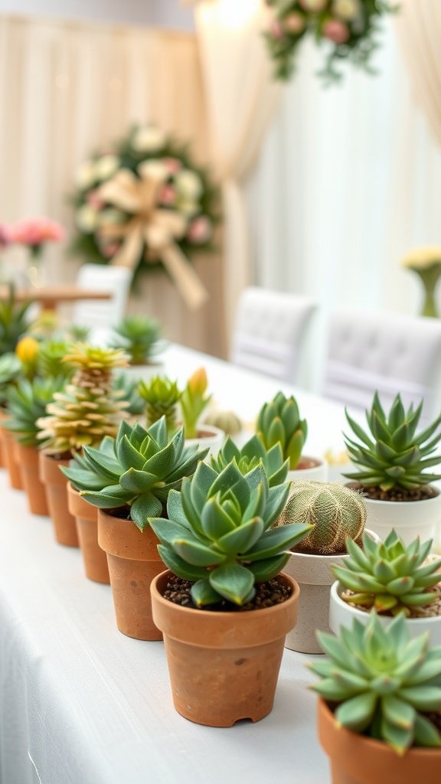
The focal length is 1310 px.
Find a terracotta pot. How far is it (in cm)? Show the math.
Location: (222, 657)
Edges: (153, 618), (276, 684)
Size in pixels = √((276 − 153)² + (684 − 618)²) = 140 px
Actual size ≈ 9.9 cm
Distance = focal length × actual size ÷ size in pixels = 1310 × 9.9 ÷ 140 = 92.6 cm
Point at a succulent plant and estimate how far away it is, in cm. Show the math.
Location: (225, 533)
Edges: (187, 579), (266, 478)
Size in pixels = √((266 − 187)² + (579 − 478)²) = 128 px
Actual size ≈ 9.1 cm
Distance = focal length × actual size ÷ size in pixels = 1310 × 9.1 ÷ 128 = 93.1 cm
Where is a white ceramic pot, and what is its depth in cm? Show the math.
Location: (311, 596)
Edges: (301, 651), (321, 556)
Size in pixels = √((321 − 301)² + (651 − 556)²) = 97 px
Actual size ≈ 7.3 cm
Distance = focal length × actual size ÷ size in pixels = 1310 × 7.3 ÷ 97 = 98.6 cm
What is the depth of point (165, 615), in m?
0.94
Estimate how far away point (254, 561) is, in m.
0.95
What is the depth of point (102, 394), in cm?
111.9
